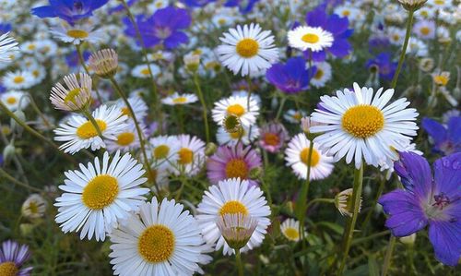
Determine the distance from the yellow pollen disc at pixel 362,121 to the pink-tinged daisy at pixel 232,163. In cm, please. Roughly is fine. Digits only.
6
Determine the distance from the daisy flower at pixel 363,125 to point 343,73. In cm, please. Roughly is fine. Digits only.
13
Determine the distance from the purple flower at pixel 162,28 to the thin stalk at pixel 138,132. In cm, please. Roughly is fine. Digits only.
11
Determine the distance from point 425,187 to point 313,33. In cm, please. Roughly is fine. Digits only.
8
